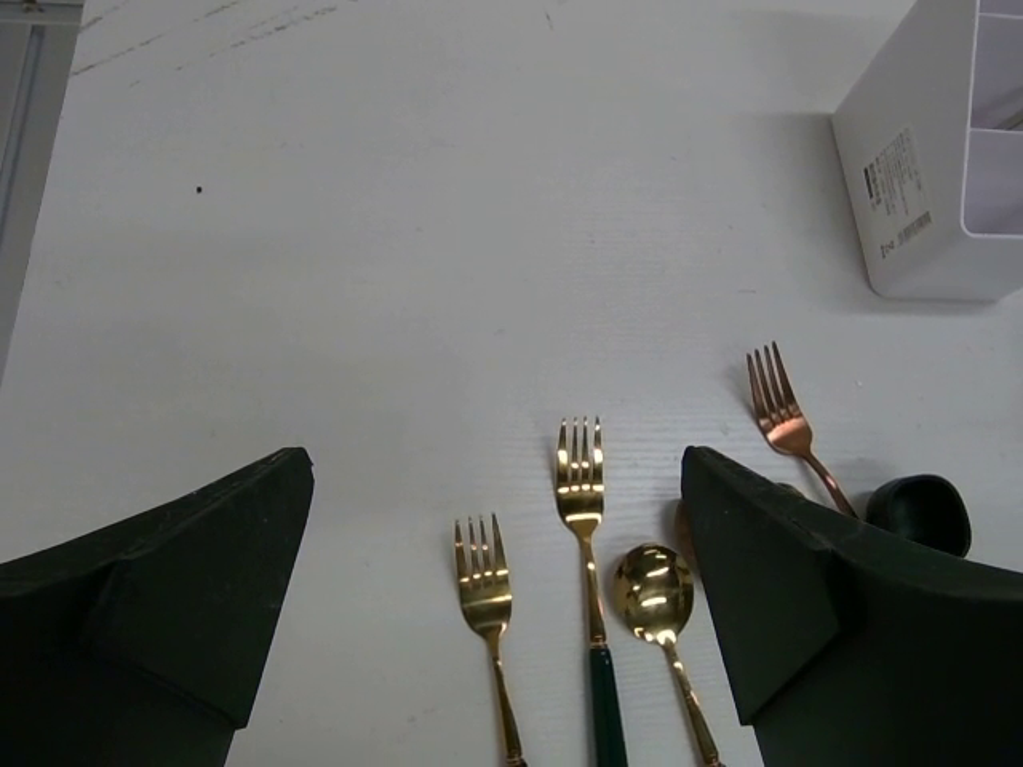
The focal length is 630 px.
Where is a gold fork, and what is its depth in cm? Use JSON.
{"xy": [787, 430], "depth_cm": 33.6}
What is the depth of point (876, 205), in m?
0.371
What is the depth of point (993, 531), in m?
0.336
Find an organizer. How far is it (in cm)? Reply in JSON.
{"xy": [929, 127], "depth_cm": 33.0}
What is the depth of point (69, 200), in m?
0.340
